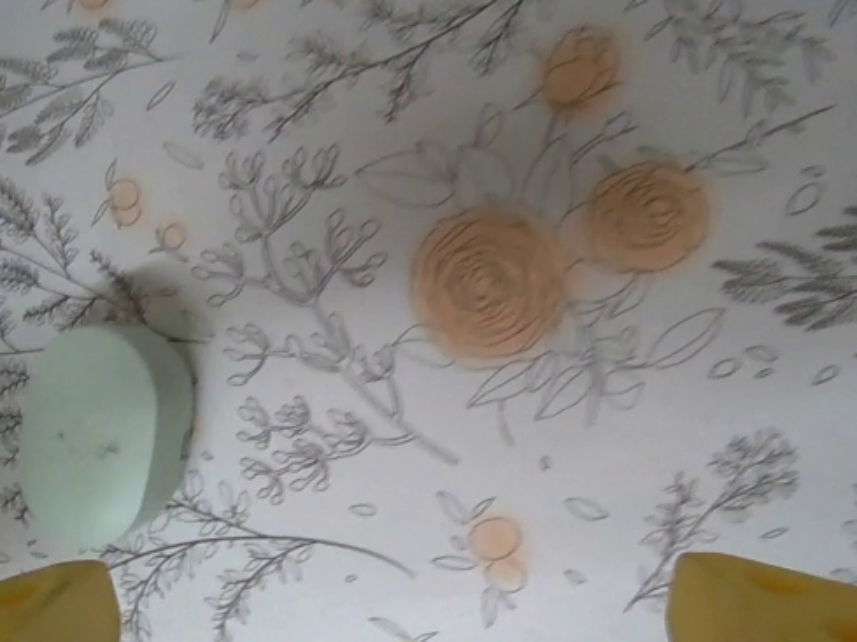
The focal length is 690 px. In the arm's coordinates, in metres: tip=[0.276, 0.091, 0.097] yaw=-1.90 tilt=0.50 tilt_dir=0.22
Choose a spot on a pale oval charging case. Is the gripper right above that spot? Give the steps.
Pale oval charging case: at (109, 390)
Where the gripper would land: (481, 460)
Offset right in the image ~ -0.090 m
Offset up in the image ~ 0.019 m
Image right, in the arm's axes = (cos(yaw), sin(yaw)) = (cos(-1.90), sin(-1.90)) = (-0.323, -0.946)
Image up, in the arm's axes = (-sin(yaw), cos(yaw)) = (0.946, -0.323)
Move = offset right * image right + offset up * image up = -0.090 * (-0.323, -0.946) + 0.019 * (0.946, -0.323) = (0.047, 0.079) m
Goal = tip + move = (0.276, 0.091) + (0.047, 0.079) = (0.323, 0.170) m
Distance to move = sqrt(0.047**2 + 0.079**2) = 0.092 m
Lined up (within 0.02 m)? 0.092 >= 0.02, so no
